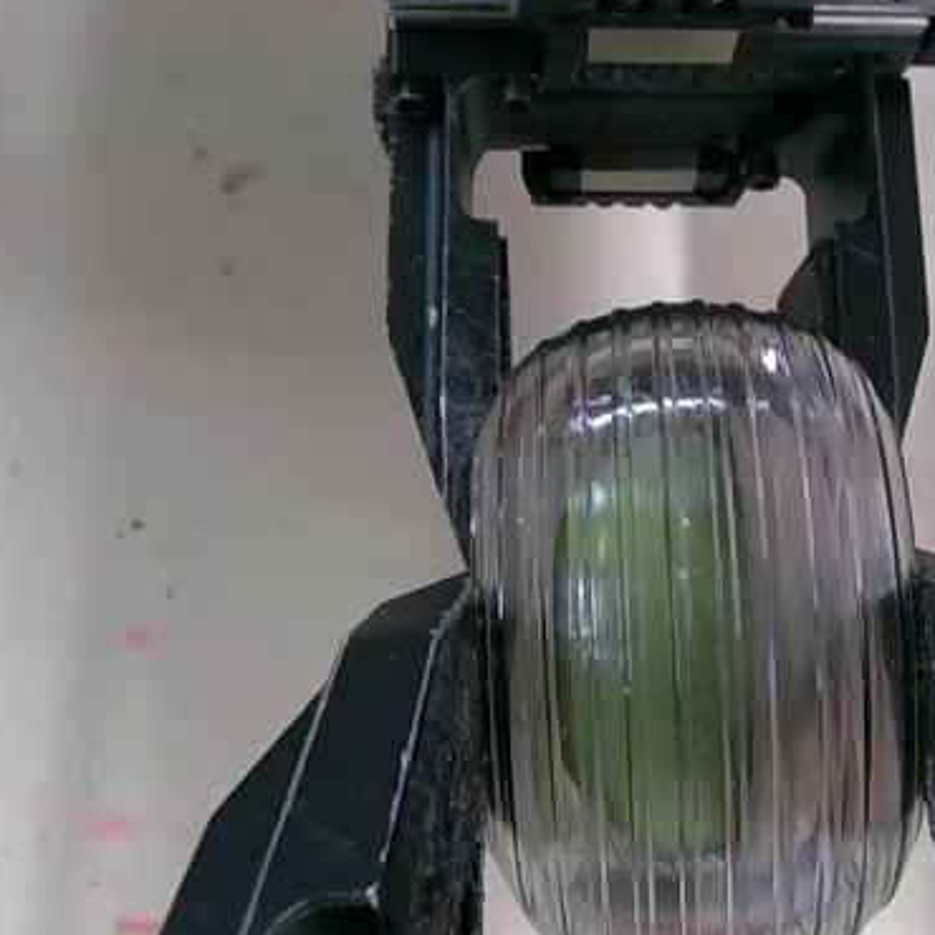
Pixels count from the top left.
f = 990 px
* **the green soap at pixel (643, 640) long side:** 3.7 cm
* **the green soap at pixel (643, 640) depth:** 8.6 cm
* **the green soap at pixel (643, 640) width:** 1.7 cm
